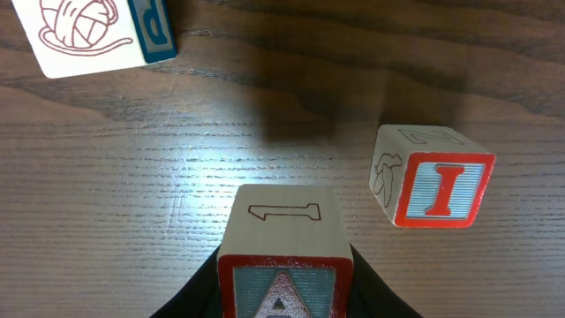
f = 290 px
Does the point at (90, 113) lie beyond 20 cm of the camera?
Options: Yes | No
No
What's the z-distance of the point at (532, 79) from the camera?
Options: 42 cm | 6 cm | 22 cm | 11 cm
11 cm
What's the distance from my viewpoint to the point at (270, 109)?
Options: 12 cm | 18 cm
12 cm
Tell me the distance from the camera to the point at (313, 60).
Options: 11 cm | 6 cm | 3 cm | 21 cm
11 cm
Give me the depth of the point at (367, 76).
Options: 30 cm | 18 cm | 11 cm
11 cm
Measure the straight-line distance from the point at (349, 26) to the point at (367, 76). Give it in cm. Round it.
2 cm
